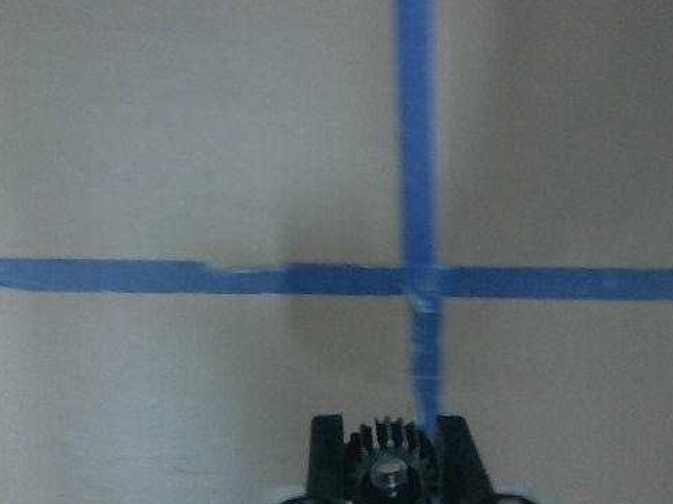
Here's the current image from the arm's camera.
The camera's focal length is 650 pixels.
1. Estimate how far from the lens the gear at <392, 462> is. I need it in cm.
~14 cm
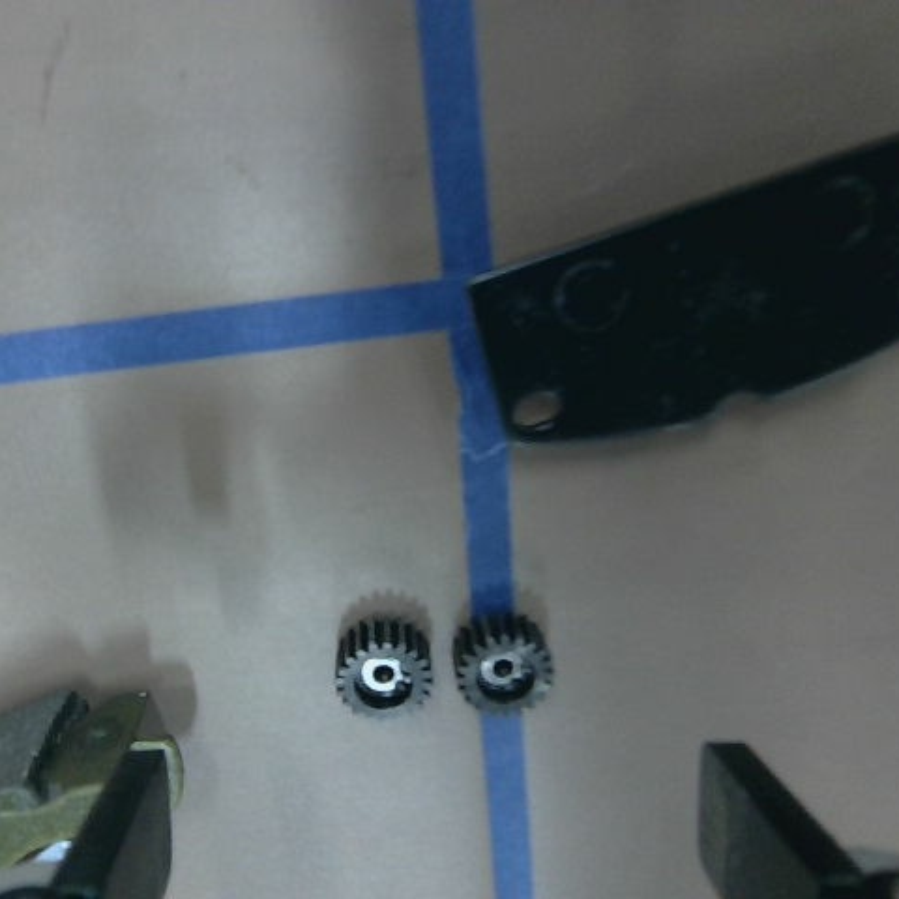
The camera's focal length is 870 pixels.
2. Estimate how far from the lens the gear at <502, 660> is. I need it in cm.
~19 cm
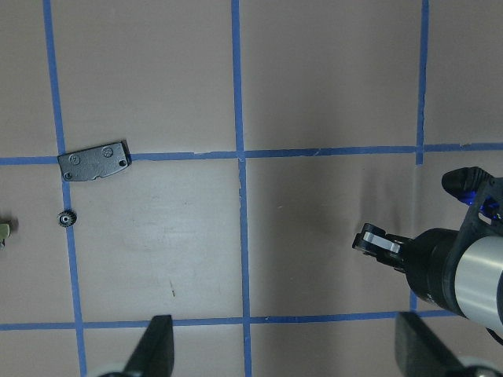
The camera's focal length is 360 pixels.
3. Estimate how far from the lens the small dark toothed bearing gear at <67, 217> is. I need it in cm.
~49 cm
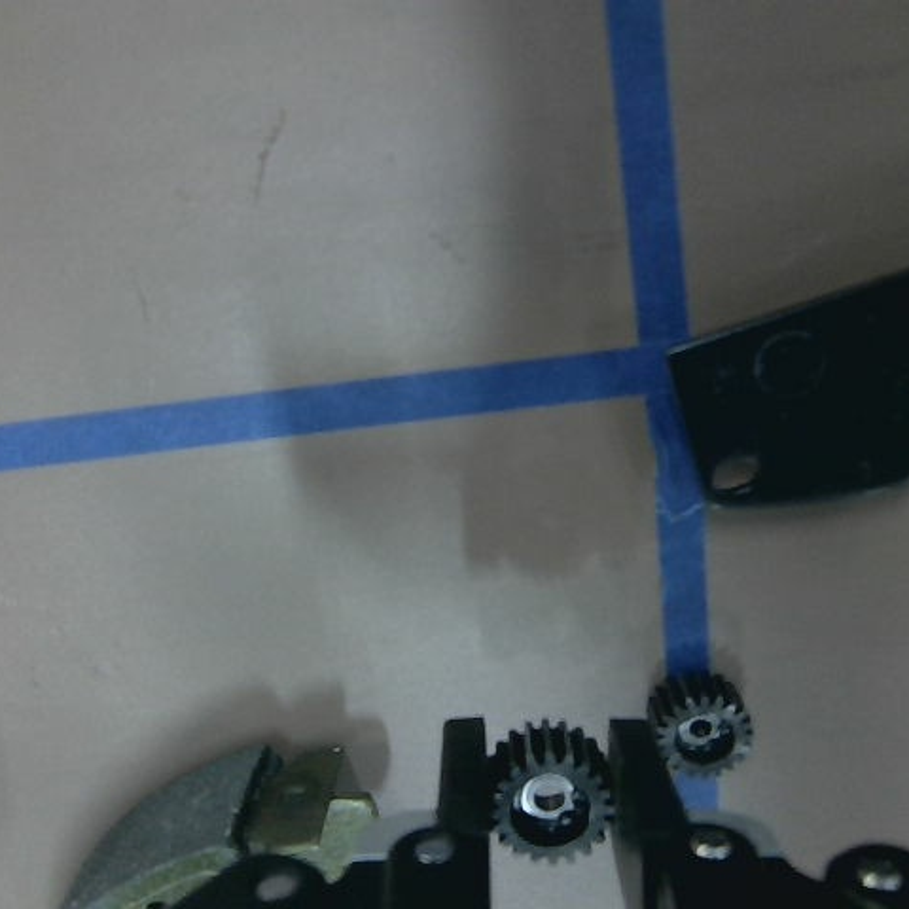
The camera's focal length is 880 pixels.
4. Estimate how far from the lens the gear at <552, 794> is. I need it in cm.
~14 cm
